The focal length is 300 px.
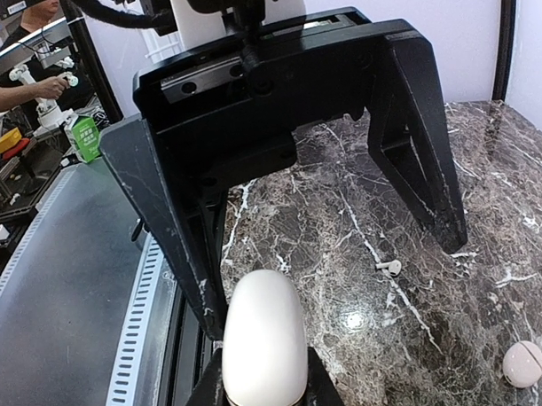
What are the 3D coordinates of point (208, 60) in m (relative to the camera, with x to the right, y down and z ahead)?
(-0.024, -0.055, 0.107)

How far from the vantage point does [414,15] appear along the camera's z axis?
0.544 meters

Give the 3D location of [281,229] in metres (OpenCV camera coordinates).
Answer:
(0.015, 0.037, 0.426)

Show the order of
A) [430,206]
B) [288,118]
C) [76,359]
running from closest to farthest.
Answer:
[430,206], [288,118], [76,359]

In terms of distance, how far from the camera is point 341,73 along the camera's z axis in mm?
107

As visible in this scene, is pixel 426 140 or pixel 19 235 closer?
pixel 426 140

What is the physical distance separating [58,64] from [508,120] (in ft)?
3.934

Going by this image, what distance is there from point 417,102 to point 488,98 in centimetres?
85.5

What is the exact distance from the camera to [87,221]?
1.717 ft

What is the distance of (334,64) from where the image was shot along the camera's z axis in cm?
10.2

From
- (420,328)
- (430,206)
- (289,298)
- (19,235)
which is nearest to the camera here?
(289,298)

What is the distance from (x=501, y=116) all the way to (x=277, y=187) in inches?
22.27

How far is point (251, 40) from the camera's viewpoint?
0.103 m

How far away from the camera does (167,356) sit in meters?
0.302

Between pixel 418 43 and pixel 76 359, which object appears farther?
pixel 76 359

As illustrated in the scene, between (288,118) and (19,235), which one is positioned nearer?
(288,118)

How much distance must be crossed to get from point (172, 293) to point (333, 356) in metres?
0.215

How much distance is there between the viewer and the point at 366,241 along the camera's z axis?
0.382m

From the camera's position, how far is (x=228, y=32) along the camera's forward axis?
108mm

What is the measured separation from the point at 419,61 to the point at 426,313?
0.287 meters

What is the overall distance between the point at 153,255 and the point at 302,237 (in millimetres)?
221

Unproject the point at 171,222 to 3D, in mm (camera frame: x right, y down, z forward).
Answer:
(-29, 6, 87)

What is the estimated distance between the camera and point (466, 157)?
0.471 metres
